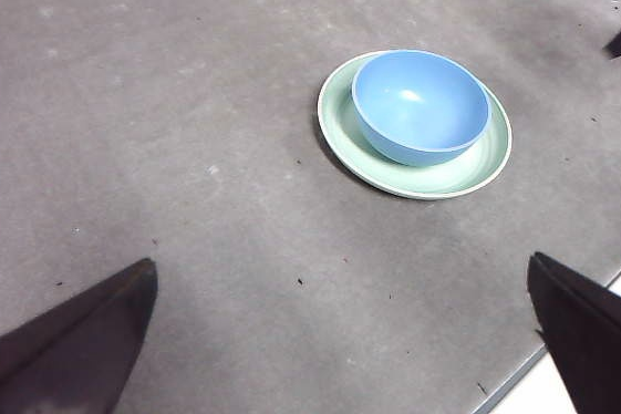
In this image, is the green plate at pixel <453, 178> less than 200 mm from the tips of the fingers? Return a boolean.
False
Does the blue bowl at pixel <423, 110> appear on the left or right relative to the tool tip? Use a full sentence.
To center on the blue bowl at pixel <423, 110>, the arm must translate right.
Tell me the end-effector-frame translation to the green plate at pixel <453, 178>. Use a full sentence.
It's 106 mm to the right, 130 mm down and 348 mm forward in the gripper's frame.
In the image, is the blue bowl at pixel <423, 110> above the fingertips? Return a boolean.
True.
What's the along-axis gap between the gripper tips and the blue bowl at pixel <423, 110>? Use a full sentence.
For the fingertips to be even with the blue bowl at pixel <423, 110>, the arm must advance 413 mm.
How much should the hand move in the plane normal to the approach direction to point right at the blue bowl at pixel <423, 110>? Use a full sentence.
Move the gripper 83 mm to the right and 78 mm down.
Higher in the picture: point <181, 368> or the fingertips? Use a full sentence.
The fingertips are higher in the picture.
